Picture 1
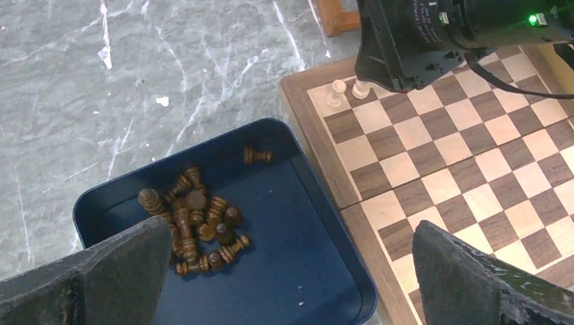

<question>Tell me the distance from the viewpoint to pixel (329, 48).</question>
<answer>46.2 cm.</answer>
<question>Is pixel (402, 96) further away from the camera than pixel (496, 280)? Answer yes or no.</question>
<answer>Yes.</answer>
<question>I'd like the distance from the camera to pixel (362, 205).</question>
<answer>37.0 cm.</answer>
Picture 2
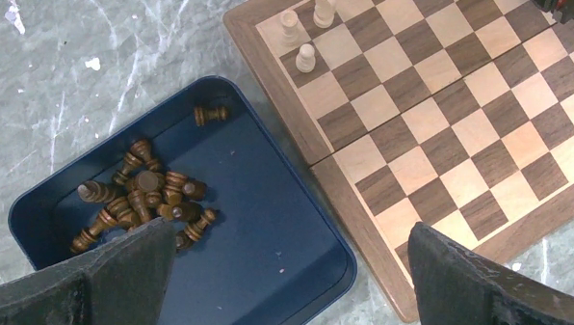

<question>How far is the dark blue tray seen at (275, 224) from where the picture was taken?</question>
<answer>34.2 cm.</answer>
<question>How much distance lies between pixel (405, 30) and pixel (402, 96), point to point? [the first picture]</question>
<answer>14.8 cm.</answer>
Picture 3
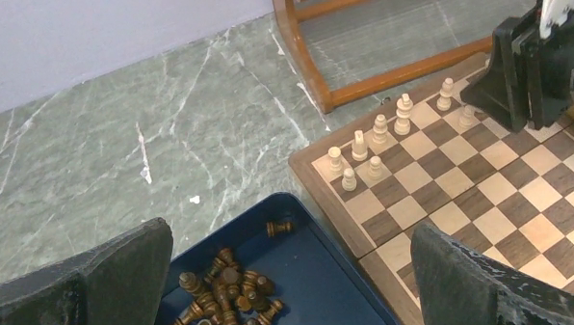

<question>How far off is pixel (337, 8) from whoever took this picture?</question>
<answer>62.6 cm.</answer>
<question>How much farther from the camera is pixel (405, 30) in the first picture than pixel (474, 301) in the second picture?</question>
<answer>18.9 cm.</answer>
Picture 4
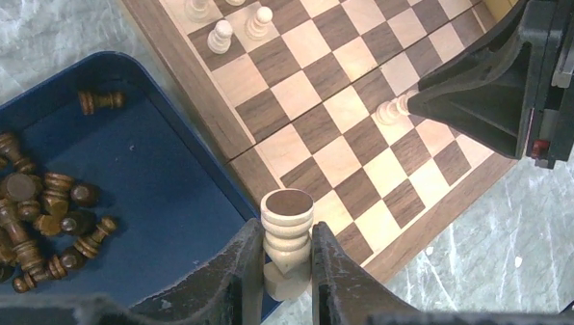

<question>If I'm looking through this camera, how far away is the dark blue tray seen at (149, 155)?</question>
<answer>29.6 cm.</answer>
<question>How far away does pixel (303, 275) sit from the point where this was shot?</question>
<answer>13.4 cm.</answer>
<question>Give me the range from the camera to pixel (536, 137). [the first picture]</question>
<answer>41.3 cm.</answer>
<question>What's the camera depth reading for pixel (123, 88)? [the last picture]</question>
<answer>29.1 cm.</answer>
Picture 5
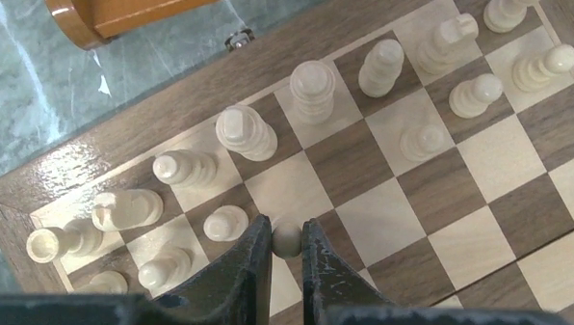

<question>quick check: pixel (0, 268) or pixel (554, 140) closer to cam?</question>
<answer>Pixel (554, 140).</answer>
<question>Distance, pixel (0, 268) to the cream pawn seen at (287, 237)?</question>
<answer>16.6 cm.</answer>
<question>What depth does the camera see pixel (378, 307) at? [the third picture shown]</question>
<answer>36.5 cm.</answer>
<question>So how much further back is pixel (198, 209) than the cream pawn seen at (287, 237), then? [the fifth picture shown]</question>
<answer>3.3 cm.</answer>
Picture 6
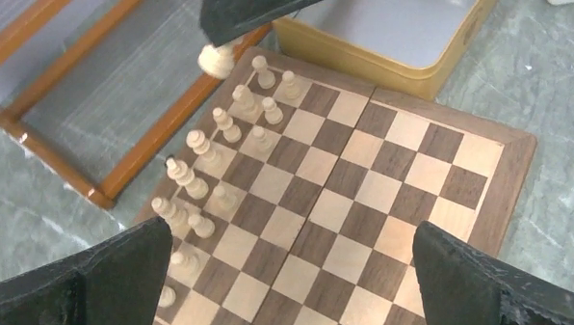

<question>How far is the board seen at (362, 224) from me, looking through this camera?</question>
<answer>33.0 cm.</answer>
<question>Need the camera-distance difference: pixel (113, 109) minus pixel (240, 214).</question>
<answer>11.3 cm.</answer>
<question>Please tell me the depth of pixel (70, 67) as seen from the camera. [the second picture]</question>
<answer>36.3 cm.</answer>
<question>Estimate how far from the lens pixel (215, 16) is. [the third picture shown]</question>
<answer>63.5 cm.</answer>
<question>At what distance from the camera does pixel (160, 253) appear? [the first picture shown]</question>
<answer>14.0 cm.</answer>
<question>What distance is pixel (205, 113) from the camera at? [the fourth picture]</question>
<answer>29.0 cm.</answer>
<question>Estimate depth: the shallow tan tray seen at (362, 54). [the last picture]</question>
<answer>37.1 cm.</answer>
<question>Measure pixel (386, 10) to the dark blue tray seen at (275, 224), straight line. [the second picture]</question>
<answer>20.0 cm.</answer>
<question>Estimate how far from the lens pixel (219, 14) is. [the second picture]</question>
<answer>37.0 cm.</answer>
